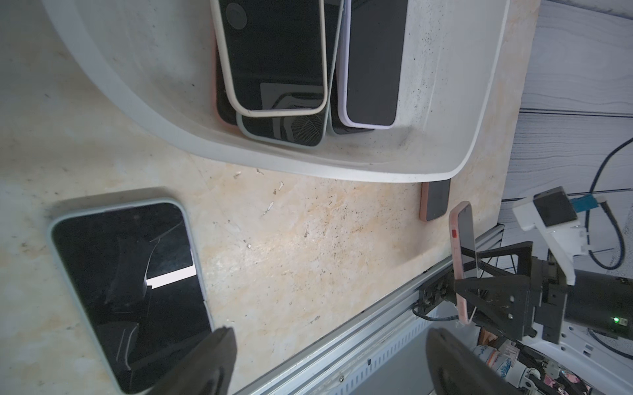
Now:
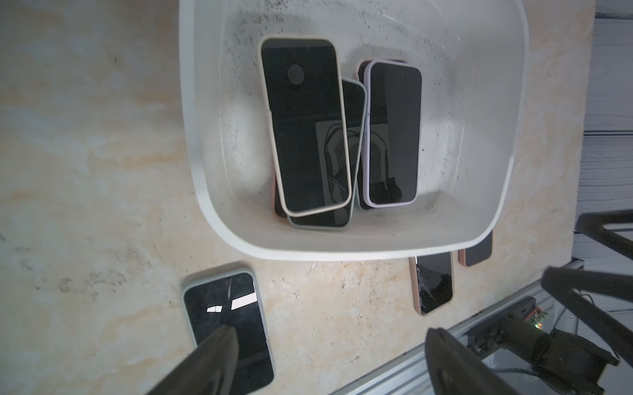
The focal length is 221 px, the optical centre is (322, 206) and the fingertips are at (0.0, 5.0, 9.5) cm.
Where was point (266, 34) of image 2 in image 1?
out of view
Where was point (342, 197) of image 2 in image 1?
[315, 104]
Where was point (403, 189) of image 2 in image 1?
[383, 108]
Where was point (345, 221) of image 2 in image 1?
[316, 140]
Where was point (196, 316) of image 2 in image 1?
[80, 267]
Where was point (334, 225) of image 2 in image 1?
[302, 143]
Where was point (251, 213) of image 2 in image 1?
[178, 110]
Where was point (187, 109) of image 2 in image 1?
out of view
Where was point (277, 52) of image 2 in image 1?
out of view
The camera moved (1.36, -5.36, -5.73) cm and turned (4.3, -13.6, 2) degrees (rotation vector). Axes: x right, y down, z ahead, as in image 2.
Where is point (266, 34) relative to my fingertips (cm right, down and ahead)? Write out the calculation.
In image 1: out of view, so can't triangulate
Estimated depth ≈ 22.2 cm
Right of the camera ≈ -5.7 cm
Down from the camera ≈ -16.3 cm
Offset = (right, down, depth) − fingertips = (-5.7, -16.3, 22.2) − (0.0, 5.0, 9.5) = (-5.7, -21.3, 12.7) cm
If I closed now, would that point be between the fingertips? no
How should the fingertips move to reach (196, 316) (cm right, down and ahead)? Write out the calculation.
In image 1: (80, 267)
Lens distortion: small, but non-square pixels can throw off triangulation
Estimated depth ≈ 23.3 cm
Right of the camera ≈ -13.4 cm
Down from the camera ≈ 10.9 cm
Offset = (right, down, depth) − fingertips = (-13.4, 10.9, 23.3) − (0.0, 5.0, 9.5) = (-13.4, 5.9, 13.8) cm
If I closed now, would that point be between the fingertips? no
